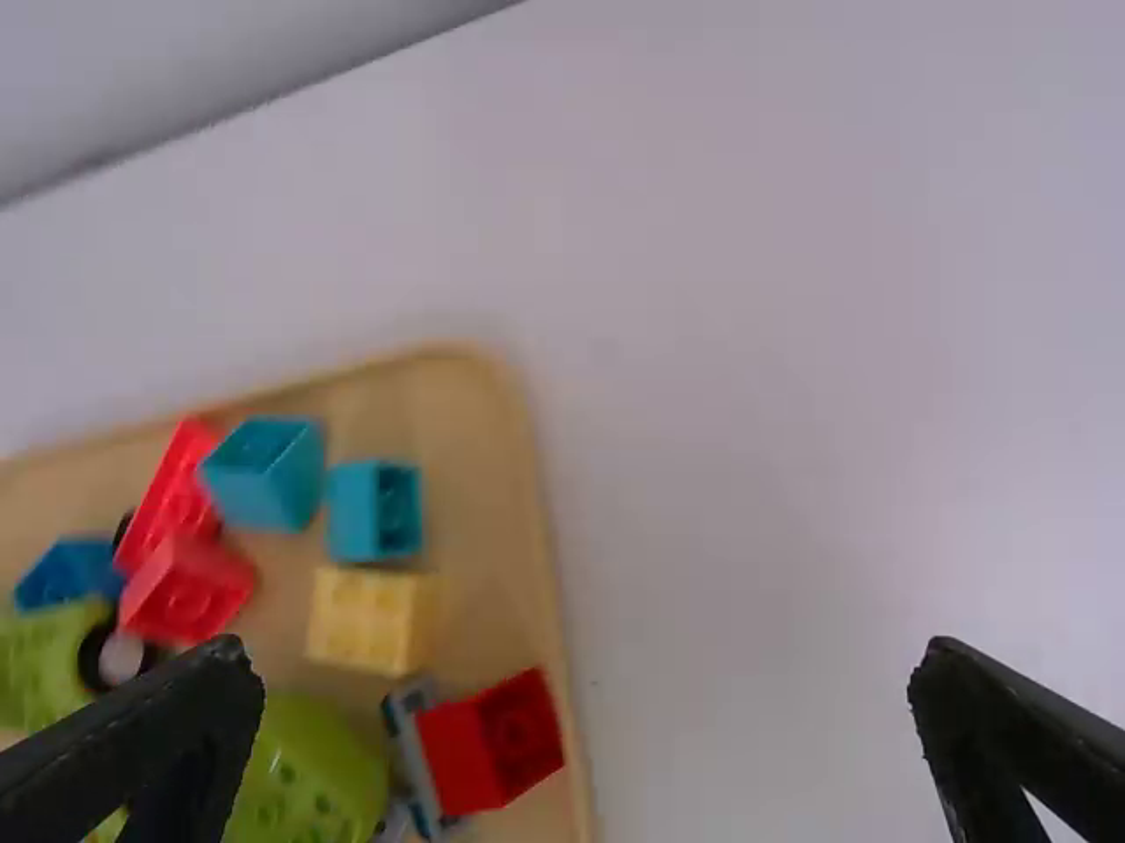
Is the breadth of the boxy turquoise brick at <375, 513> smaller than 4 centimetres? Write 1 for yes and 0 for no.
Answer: 1
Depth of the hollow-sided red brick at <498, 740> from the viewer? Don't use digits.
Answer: twenty centimetres
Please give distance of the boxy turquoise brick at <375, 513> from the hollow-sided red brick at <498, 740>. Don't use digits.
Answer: eight centimetres
